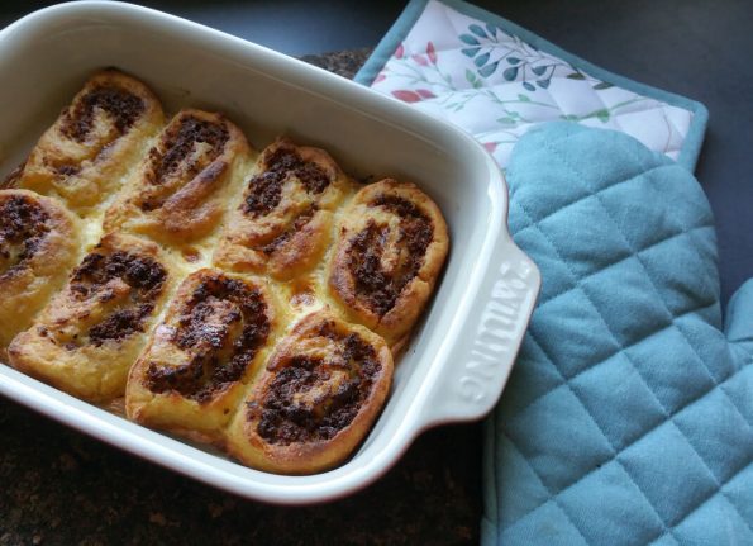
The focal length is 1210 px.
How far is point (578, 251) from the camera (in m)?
0.679
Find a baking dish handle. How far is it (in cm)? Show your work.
Pixel: (487, 340)
Endpoints: (449, 421), (525, 256)
Size in pixels = √((525 − 449)² + (421 − 256)²) = 182 px
Physical size ≈ 8.9 cm
Distance from the camera = focal length × physical size ÷ size in pixels = 1210 × 8.9 ÷ 182 = 59.2 cm
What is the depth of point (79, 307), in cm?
64.1
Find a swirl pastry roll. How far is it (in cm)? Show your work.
Pixel: (201, 355)
Endpoints: (158, 427), (248, 280)
Size in pixels = √((248 − 158)² + (427 − 280)²) = 172 px
Physical size ≈ 8.9 cm
Distance from the camera = focal length × physical size ÷ size in pixels = 1210 × 8.9 ÷ 172 = 62.6 cm
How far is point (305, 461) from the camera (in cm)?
59.4
